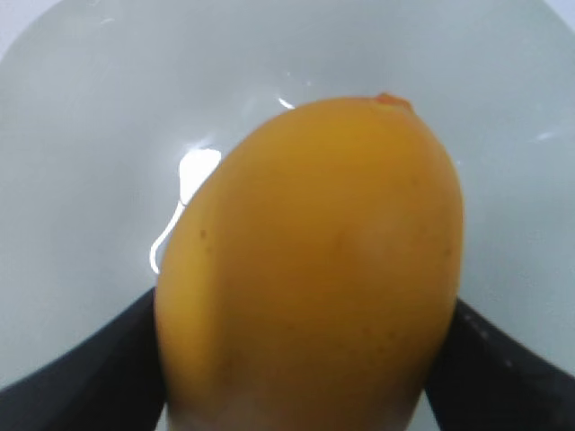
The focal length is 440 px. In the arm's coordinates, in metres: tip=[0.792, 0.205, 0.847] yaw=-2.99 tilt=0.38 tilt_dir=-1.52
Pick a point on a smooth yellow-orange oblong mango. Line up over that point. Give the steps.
Smooth yellow-orange oblong mango: pixel (311, 268)
Where the gripper would land: (297, 330)
Error right in the image ~ 0.000 m
Error up in the image ~ 0.023 m
Image right, in the arm's axes = (cos(yaw), sin(yaw)) = (cos(-2.99), sin(-2.99)) = (-0.989, -0.151)
Image up, in the arm's axes = (-sin(yaw), cos(yaw)) = (0.151, -0.989)
Move = error right * image right + error up * image up = 0.000 * (-0.989, -0.151) + 0.023 * (0.151, -0.989) = (0.003, -0.023) m
Goal = tip + move = (0.792, 0.205) + (0.003, -0.023) = (0.795, 0.182) m
Length of the move = sqrt(0.003**2 + (-0.023)**2) = 0.023 m
Lined up before the move (within 0.02 m)? 0.023 >= 0.02, so no
